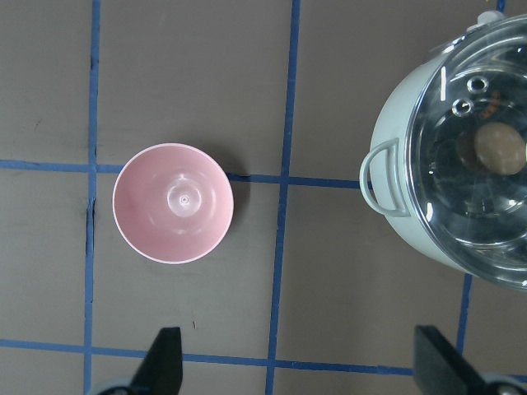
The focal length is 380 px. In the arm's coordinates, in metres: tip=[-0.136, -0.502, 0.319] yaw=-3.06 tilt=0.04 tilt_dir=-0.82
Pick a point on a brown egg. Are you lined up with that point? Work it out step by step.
Brown egg: pixel (498, 144)
Where the gripper would land: (281, 225)
Gap right in the image ≈ 0.234 m
Gap up in the image ≈ 0.094 m
Image right, in the arm's axes = (cos(yaw), sin(yaw)) = (cos(-3.06), sin(-3.06)) = (-0.997, -0.082)
Image up, in the arm's axes = (-sin(yaw), cos(yaw)) = (0.082, -0.997)
Move = gap right × image right + gap up × image up = 0.234 × (-0.997, -0.082) + 0.094 × (0.082, -0.997) = (-0.226, -0.113) m
New position = tip + move = (-0.136, -0.502) + (-0.226, -0.113) = (-0.362, -0.615) m
Length of the move = √((-0.226)² + (-0.113)²) = 0.253 m
Lined up (within 0.02 m)? 0.253 ≥ 0.02, so no
